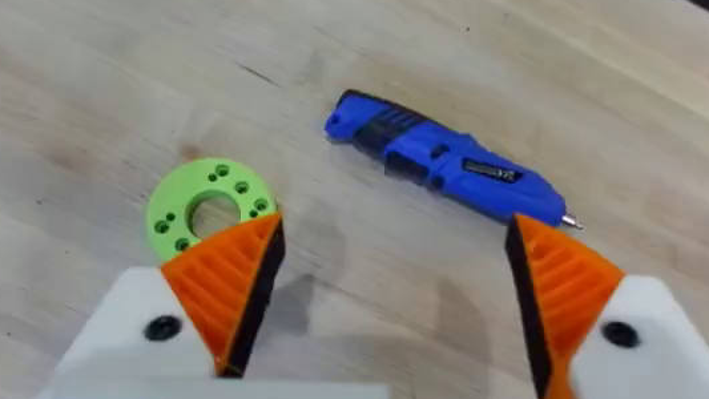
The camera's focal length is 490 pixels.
If you measured straight from the point at column 386, row 375 to the point at column 44, row 326 with a ruler, what would you get? (in cm) Reply in plain English. Around 23.8 centimeters.
If you measured straight from the point at column 394, row 162 to the point at column 154, row 181 with a ruler, what would you get? (in cm) Reply in plain English. Around 18.2 centimeters.
If you measured straight from the point at column 444, row 302 to the point at column 299, row 172 with a ruler, what would you get? (in cm) Reply in plain English. Around 15.6 centimeters.
What's the z-distance of the point at column 444, row 302 from the camera? (in cm) Reply in plain English. Around 38.6 centimeters.
What's the z-distance of the point at column 154, row 181 from the camera? (in cm) Reply in plain English. It's about 37.4 centimeters away.
Along the viewing direction, how far away is the point at column 394, row 162? (in cm) Reply in plain English. 38.3 centimeters or so.
